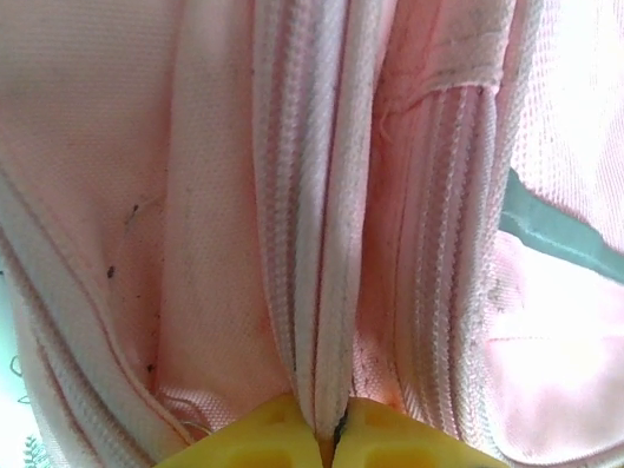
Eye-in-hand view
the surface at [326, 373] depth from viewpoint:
0.079 meters
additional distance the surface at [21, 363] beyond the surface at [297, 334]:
0.046 meters
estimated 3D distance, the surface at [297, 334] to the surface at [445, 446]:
0.030 meters
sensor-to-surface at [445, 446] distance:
0.068 meters
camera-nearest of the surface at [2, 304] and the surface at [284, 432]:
The surface at [284, 432]
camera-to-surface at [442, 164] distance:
0.086 meters
